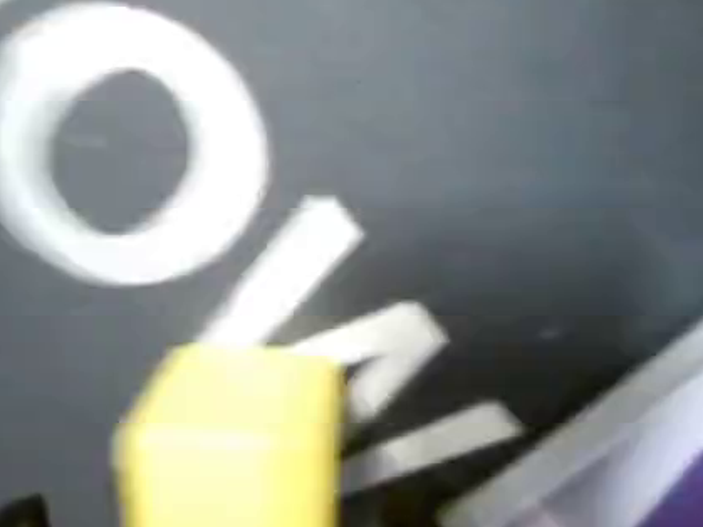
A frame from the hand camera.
The estimated depth of pixel <401, 314> from the camera is 0.121 meters.
From where the picture was taken, pixel <495, 89> is about 0.108 meters away.
Looking through the camera, pixel <452, 318> is about 0.122 meters away.
Pixel <559, 71> lies at roughly 0.107 meters from the camera.
